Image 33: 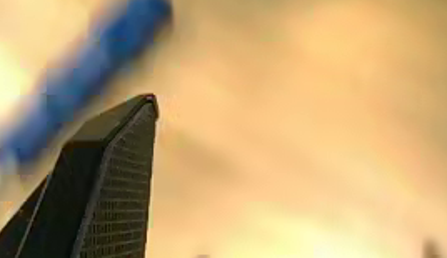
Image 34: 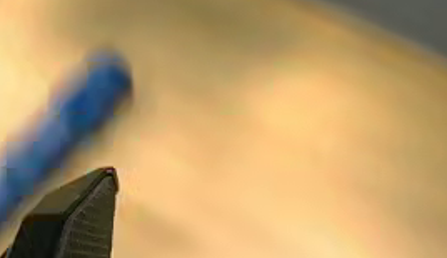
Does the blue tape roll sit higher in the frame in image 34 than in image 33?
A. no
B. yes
A
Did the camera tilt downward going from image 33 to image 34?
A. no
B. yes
A
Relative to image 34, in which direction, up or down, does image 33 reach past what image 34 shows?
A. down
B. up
A
